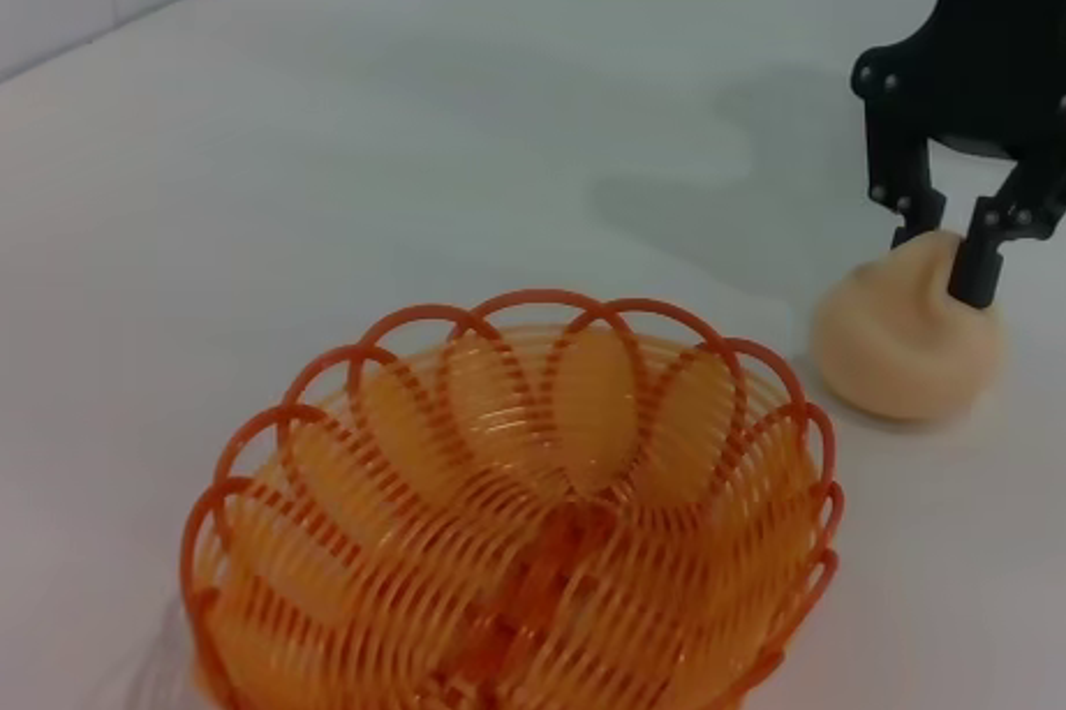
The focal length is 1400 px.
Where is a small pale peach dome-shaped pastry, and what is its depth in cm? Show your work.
Pixel: (912, 334)
Endpoints: (869, 262), (947, 419)
Size in the image = √((947 - 869)² + (419 - 262)²) = 175 px
Actual size ≈ 5.5 cm
Distance from the camera = focal length · actual size / size in the image = 1400 · 5.5 / 175 = 44.0 cm
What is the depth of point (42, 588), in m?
0.345
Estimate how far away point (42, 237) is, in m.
0.490
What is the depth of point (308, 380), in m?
0.415
